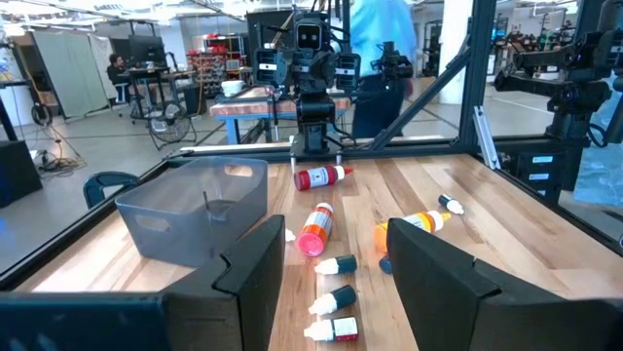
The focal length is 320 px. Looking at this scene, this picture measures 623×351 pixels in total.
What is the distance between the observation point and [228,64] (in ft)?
13.75

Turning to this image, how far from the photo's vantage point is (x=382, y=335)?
0.28m

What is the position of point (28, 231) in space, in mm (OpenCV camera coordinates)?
(-2114, 395, 2315)

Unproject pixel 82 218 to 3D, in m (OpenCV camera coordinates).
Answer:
(-0.380, 0.066, 0.512)

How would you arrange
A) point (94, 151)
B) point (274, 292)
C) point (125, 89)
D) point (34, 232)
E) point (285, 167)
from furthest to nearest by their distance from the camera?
point (125, 89) → point (94, 151) → point (34, 232) → point (285, 167) → point (274, 292)

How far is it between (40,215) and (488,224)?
10.760 feet

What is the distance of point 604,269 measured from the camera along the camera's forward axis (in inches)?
13.72

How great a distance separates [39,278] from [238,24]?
4516 mm

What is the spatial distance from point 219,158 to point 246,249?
0.53 m

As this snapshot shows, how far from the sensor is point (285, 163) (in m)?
0.77

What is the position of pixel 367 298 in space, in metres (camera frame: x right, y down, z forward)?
(0.057, 0.126, 0.330)

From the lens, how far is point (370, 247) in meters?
0.42

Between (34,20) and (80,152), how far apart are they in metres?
1.53

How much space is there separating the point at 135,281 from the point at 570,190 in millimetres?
944

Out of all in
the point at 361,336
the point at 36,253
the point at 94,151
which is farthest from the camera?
the point at 94,151

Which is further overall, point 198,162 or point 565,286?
point 198,162

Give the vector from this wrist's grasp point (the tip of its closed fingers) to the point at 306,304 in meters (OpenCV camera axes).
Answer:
(-0.018, 0.112, 0.218)

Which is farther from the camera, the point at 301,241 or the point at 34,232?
the point at 34,232

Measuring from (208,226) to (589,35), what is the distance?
2.642 feet

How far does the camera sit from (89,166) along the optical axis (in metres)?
3.21

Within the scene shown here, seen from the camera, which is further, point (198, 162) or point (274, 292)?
point (198, 162)

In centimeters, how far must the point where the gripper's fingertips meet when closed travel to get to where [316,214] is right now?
33.2

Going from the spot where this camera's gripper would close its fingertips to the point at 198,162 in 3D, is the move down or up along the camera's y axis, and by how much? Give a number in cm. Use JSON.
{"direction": "up", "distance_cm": 4.7}

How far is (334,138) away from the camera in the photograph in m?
0.77

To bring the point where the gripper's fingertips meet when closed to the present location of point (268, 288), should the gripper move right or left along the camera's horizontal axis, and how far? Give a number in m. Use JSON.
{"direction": "left", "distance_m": 0.022}

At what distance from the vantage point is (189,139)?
3723 millimetres

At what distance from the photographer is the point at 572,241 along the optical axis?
1.315 feet
